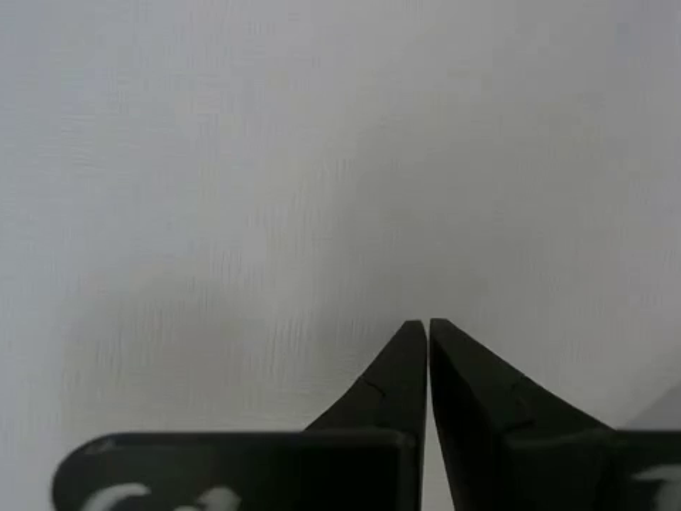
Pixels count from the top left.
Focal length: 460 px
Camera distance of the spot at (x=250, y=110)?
11.0 cm

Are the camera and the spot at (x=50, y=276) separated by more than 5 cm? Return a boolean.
True

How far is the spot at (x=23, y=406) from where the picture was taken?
11.5 cm

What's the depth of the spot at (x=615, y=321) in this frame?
11.2 cm

